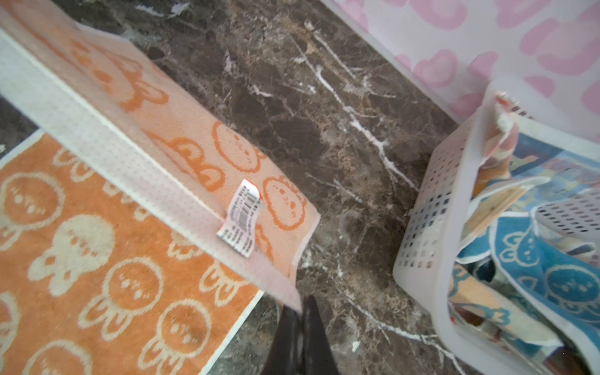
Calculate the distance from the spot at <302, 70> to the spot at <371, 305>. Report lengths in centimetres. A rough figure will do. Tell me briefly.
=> They're about 29 cm apart.
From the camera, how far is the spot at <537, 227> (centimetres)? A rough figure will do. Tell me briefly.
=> Around 31 cm.
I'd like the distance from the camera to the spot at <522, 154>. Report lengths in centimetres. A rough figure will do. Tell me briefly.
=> Around 26 cm.
